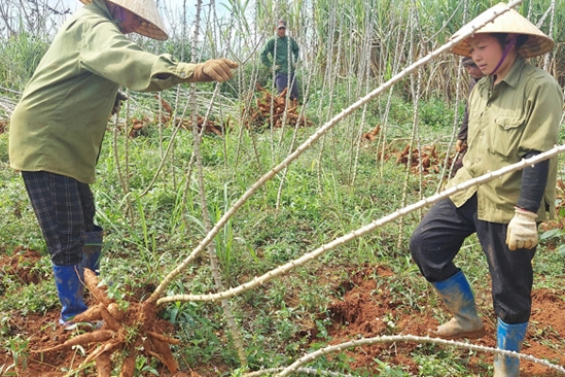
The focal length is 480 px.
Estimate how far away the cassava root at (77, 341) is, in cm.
147.5
